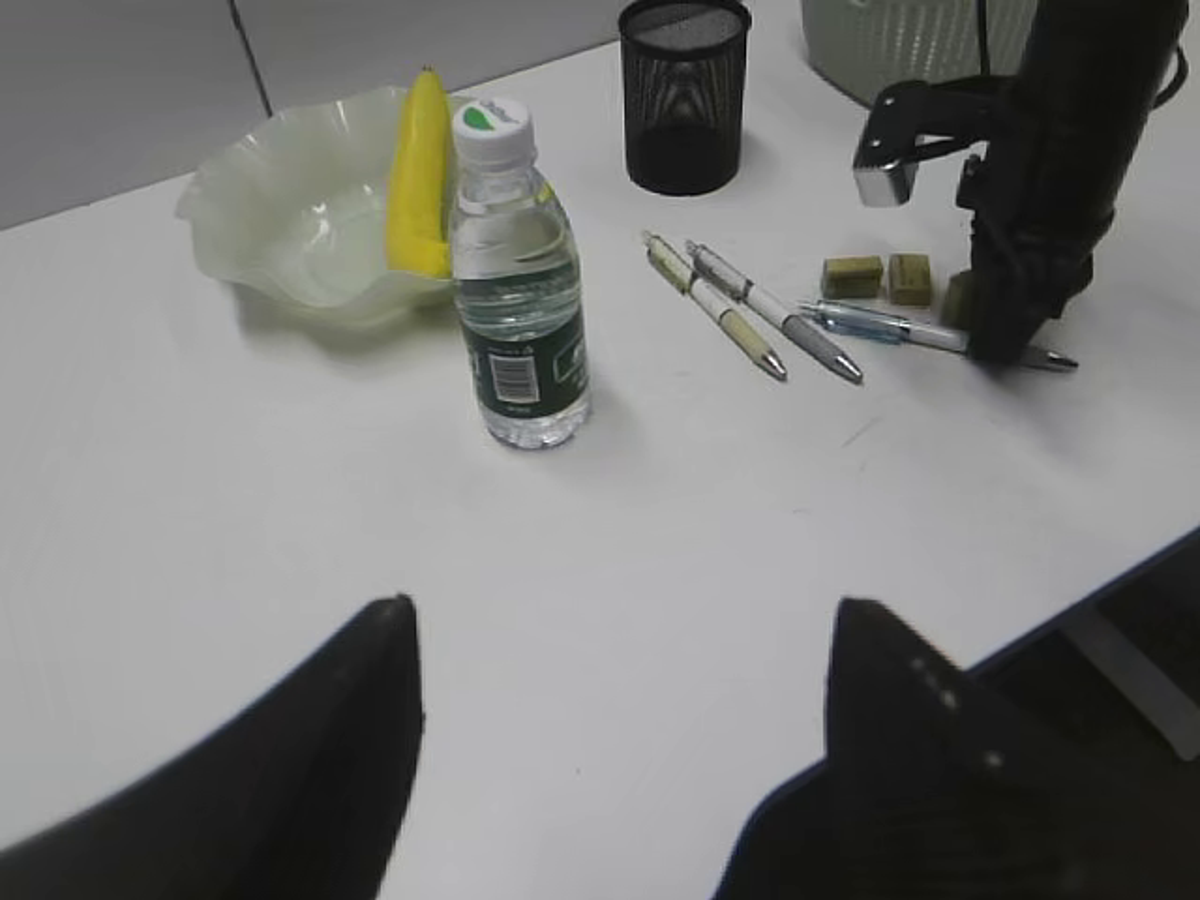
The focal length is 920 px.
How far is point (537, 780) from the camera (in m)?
0.35
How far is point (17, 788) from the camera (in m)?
0.36
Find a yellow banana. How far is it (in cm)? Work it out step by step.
Location: (415, 233)
Edge pixels: (390, 172), (445, 172)
Span in the image = 445 − 390 = 55 px
True span ≈ 3.3 cm
Depth = focal length × true span ÷ span in the image = 920 × 3.3 ÷ 55 = 55.2 cm
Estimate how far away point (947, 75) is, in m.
0.63
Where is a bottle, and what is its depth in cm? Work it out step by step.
Location: (514, 257)
Edge pixels: (455, 280), (578, 267)
Span in the image = √((578 − 455)² + (280 − 267)²) = 124 px
True span ≈ 5.4 cm
Depth = focal length × true span ÷ span in the image = 920 × 5.4 ÷ 124 = 40.1 cm
